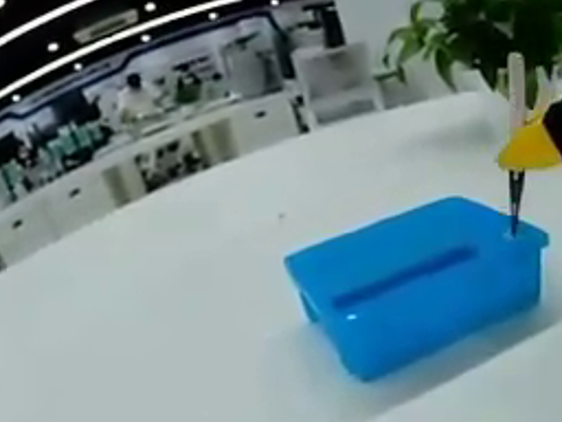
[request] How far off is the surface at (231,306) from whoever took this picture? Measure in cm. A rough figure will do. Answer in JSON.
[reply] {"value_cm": 43}
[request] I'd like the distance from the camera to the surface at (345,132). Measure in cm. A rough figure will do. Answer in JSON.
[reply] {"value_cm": 106}
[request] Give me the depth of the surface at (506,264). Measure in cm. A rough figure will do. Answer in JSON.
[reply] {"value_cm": 28}
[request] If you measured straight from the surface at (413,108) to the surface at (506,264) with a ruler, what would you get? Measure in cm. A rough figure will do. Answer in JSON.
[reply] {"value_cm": 97}
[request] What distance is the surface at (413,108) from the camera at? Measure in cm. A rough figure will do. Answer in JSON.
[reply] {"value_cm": 118}
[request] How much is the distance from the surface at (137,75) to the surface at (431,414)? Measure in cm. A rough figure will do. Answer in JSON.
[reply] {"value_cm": 591}
